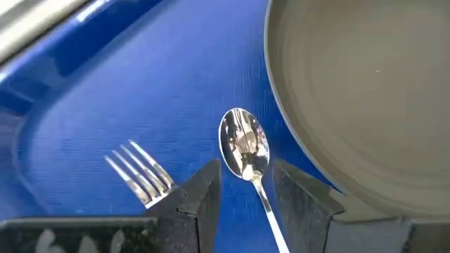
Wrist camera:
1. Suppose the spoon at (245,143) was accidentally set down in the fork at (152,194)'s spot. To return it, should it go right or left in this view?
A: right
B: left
A
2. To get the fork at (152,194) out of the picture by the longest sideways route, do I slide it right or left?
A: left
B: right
B
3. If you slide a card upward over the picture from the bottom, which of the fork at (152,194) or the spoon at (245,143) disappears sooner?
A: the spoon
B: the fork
B
